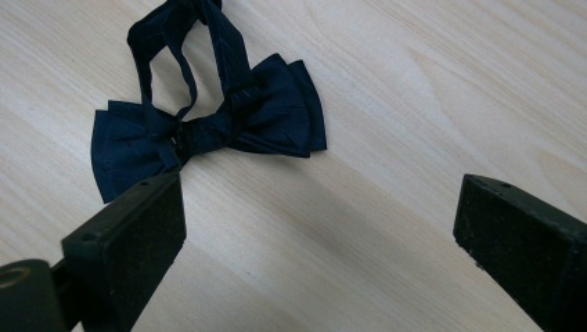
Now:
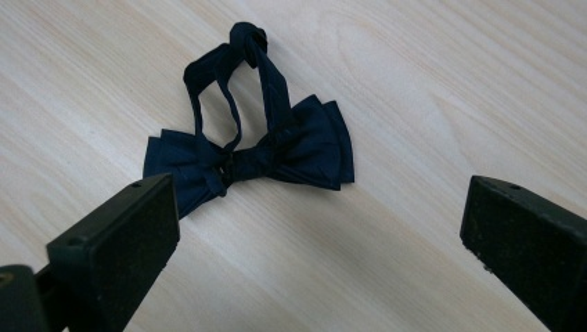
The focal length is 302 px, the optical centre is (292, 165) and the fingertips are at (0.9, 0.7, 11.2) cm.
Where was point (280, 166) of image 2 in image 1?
[241, 134]
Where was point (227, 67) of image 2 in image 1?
[177, 26]
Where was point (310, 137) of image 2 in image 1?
[274, 100]
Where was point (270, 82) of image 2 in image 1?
[222, 37]
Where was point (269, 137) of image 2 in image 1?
[225, 101]
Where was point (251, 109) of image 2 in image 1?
[209, 75]
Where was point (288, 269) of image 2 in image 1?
[261, 248]
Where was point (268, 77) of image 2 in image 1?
[219, 31]
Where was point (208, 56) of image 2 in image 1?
[153, 14]
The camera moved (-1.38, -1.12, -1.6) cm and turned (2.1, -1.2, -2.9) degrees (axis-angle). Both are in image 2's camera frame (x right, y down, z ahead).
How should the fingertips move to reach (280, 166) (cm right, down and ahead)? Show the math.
Same point in image 1: (241, 134)
Lens distortion: small
Without the rotation = (241, 134) rotated by (-2.1, 1.2, 2.9) degrees = (249, 143)
Parallax in x = 249 − 280 = -31 px
Pixels from centre = 249 − 292 = -43 px
Depth = (focal length × move right − pixels from centre × move ahead) ÷ parallax = (302 × (-1.38) − (-43) × (-1.6)) ÷ (-31) = (-416.76 − 68.8) ÷ (-31) = -485.56 ÷ (-31) = 15.7 cm
Right of the camera = (x − centre x) × depth ÷ focal length = (280 − 292) × 15.7 ÷ 302 = -0.6 cm
Down from the camera = (y − centre y) × depth ÷ focal length = (166 − 165) × 15.7 ÷ 302 = 0.1 cm
From the fingertips = (right, down, depth) − fingertips = (-0.6, 0.1, 15.7) − (0.9, 0.7, 11.2) = (-1.5, -0.6, 4.5) cm
Is that point where the fingertips would close? no
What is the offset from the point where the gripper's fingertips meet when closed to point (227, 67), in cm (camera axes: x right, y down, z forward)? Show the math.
Same point in image 1: (177, 26)
Lens distortion: small
Without the rotation = (177, 26) rotated by (-2.1, 1.2, 2.9) degrees = (193, 35)
Parallax in x = 193 − 227 = -34 px
Pixels from centre = 193 − 292 = -99 px
Depth = (focal length × move right − pixels from centre × move ahead) ÷ parallax = (302 × (-1.38) − (-99) × (-1.6)) ÷ (-34) = (-416.76 − 158.4) ÷ (-34) = -575.16 ÷ (-34) = 16.9 cm
Right of the camera = (x − centre x) × depth ÷ focal length = (227 − 292) × 16.9 ÷ 302 = -3.6 cm
Down from the camera = (y − centre y) × depth ÷ focal length = (67 − 165) × 16.9 ÷ 302 = -5.5 cm
From the fingertips = (right, down, depth) − fingertips = (-3.6, -5.5, 16.9) − (0.9, 0.7, 11.2) = (-4.5, -6.2, 5.7) cm
Is that point where the fingertips would close? no
